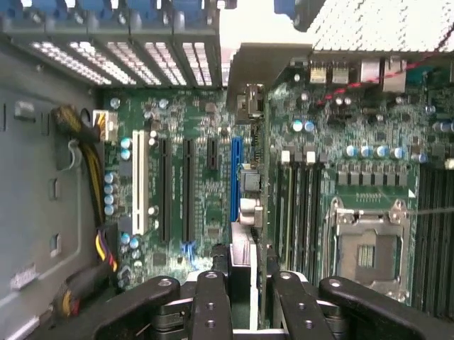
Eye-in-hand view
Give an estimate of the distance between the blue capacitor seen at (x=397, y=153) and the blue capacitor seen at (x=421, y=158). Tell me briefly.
Best guess: 0.8 in.
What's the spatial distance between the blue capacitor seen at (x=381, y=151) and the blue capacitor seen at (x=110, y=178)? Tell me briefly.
Roughly 9.0 in in a straight line.
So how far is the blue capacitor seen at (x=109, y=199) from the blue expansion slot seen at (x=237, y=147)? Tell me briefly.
About 4.6 in, straight-line.
